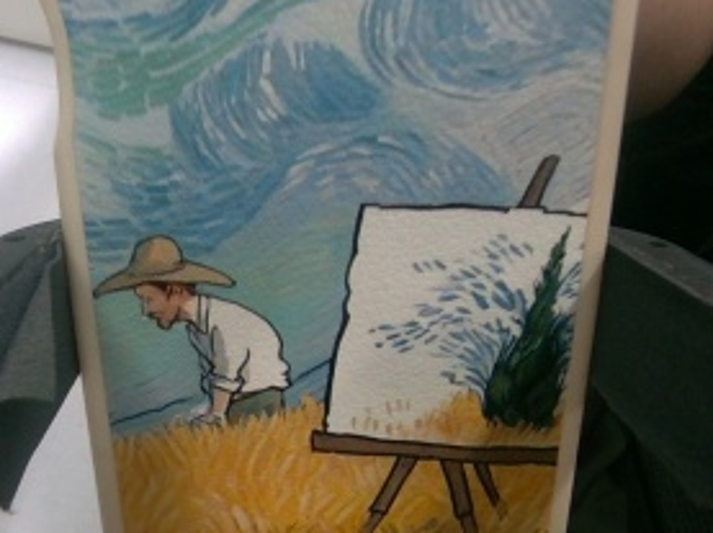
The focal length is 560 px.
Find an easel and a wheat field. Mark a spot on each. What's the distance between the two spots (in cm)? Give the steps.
Easel: at (454, 457), depth ~ 8.6 cm
Wheat field: at (245, 508), depth ~ 8.6 cm
Offset across the image ~ 3.3 cm
Depth offset = 8.6 - 8.6 = 0.0 cm
Total distance = sqrt(offset across the image**2 + depth offset**2) = sqrt(3.3**2 + 0.0**2) = 3.3 cm
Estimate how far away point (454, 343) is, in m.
0.08
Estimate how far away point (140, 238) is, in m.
0.08
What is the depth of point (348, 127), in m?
0.08
